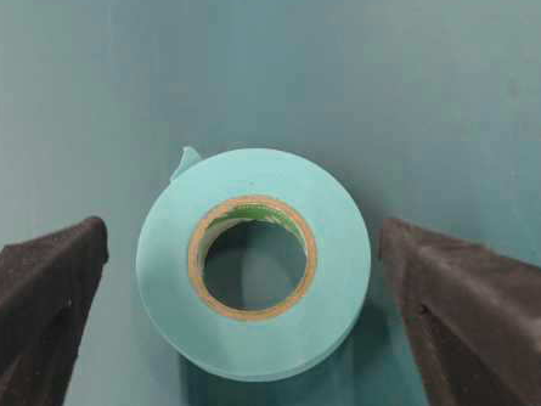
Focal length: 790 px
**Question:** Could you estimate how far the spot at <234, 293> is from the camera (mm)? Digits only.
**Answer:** 189

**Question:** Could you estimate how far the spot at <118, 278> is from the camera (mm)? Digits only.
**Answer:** 192

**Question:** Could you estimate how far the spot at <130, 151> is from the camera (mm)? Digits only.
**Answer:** 204

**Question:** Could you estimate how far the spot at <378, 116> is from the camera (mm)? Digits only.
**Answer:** 202

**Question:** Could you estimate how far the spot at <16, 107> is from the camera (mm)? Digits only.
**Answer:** 211

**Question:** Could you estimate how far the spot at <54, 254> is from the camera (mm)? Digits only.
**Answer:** 125

